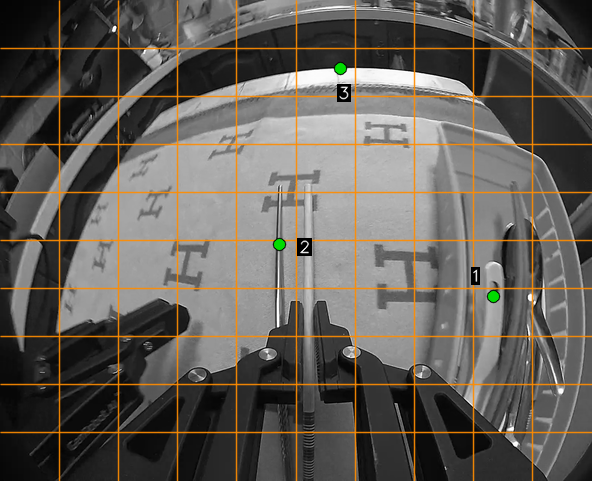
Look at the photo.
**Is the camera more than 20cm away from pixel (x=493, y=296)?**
No

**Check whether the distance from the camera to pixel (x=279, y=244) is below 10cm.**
No

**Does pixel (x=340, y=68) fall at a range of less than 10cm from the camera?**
No

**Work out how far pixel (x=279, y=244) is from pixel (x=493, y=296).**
14.2cm

